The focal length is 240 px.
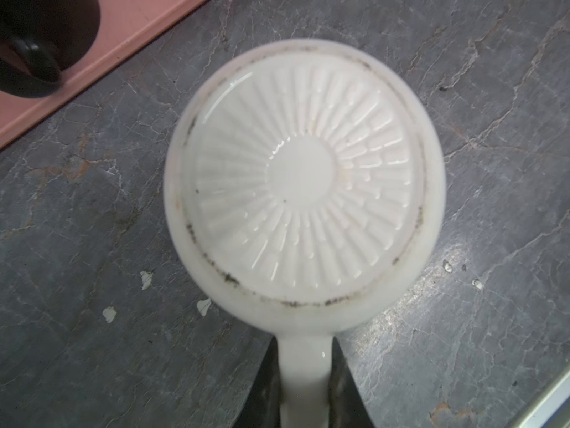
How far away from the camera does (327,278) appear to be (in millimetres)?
69

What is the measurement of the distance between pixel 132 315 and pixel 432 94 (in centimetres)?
24.3

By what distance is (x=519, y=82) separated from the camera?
0.501ft

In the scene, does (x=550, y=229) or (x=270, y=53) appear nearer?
(x=270, y=53)

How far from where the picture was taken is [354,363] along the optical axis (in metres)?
0.144

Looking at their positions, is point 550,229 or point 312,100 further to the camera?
point 550,229

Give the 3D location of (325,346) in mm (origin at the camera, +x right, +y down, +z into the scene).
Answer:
(13, 39, 75)

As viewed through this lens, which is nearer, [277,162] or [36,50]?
[277,162]

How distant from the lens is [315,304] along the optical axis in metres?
0.068

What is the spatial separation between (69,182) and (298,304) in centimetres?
18.9

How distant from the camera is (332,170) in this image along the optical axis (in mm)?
77

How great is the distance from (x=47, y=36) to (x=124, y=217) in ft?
0.366

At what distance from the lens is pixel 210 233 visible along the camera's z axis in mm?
76

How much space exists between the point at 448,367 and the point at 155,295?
0.617 feet

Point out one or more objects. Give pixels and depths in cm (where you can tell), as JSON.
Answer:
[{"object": "tray", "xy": [66, 85]}, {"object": "upside-down mug", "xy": [303, 174], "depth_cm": 7.9}, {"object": "desk", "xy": [511, 186], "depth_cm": 14.6}]

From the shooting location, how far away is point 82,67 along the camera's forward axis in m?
0.180

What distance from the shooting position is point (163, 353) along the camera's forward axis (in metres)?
0.157

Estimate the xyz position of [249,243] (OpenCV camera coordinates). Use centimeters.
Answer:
(-1.0, 0.9, 7.5)
